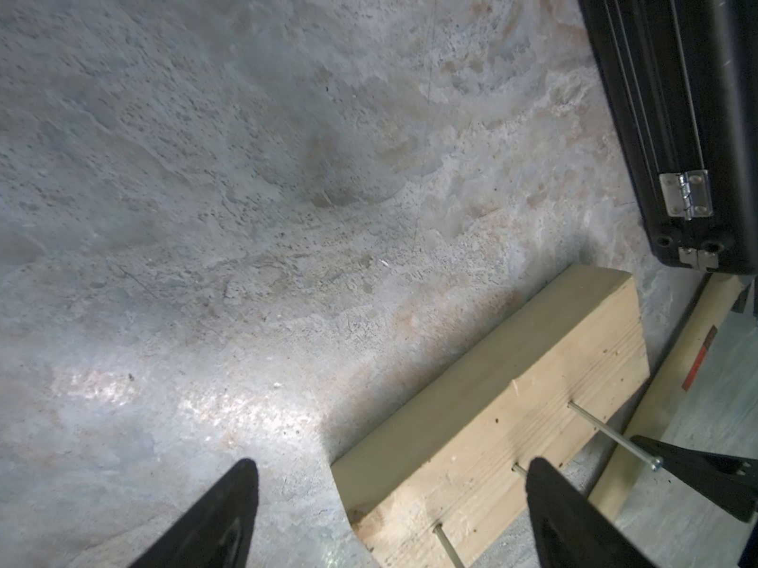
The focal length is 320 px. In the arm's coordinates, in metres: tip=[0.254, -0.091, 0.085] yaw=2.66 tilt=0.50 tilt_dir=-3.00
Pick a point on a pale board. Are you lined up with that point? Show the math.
Pale board: at (427, 472)
Going straight down, the gripper lands at: (331, 369)
Error right in the picture ~ 0.034 m
Error up in the picture ~ -0.039 m
Picture right, in the arm's axes = (cos(yaw), sin(yaw)) = (cos(2.66), sin(2.66)) = (-0.886, 0.463)
Picture up, in the arm's axes = (-sin(yaw), cos(yaw)) = (-0.463, -0.886)
Move = error right * picture right + error up * picture up = 0.034 * (-0.886, 0.463) + (-0.039) * (-0.463, -0.886) = (-0.012, 0.050) m
New position = tip + move = (0.254, -0.091) + (-0.012, 0.050) = (0.242, -0.041) m
Length of the move = sqrt((-0.012)**2 + 0.050**2) = 0.051 m
Lined up (within 0.02 m)? 0.051 >= 0.02, so no
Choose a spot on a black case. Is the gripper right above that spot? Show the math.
Black case: at (726, 79)
Going straight down, the gripper lands at: (331, 369)
Error right in the picture ~ 0.194 m
Error up in the picture ~ 0.136 m
Picture right, in the arm's axes = (cos(yaw), sin(yaw)) = (cos(2.66), sin(2.66)) = (-0.886, 0.463)
Picture up, in the arm's axes = (-sin(yaw), cos(yaw)) = (-0.463, -0.886)
Move = error right * picture right + error up * picture up = 0.194 * (-0.886, 0.463) + 0.136 * (-0.463, -0.886) = (-0.235, -0.031) m
New position = tip + move = (0.254, -0.091) + (-0.235, -0.031) = (0.019, -0.122) m
Length of the move = sqrt((-0.235)**2 + (-0.031)**2) = 0.237 m
Lined up (within 0.02 m)? 0.237 >= 0.02, so no
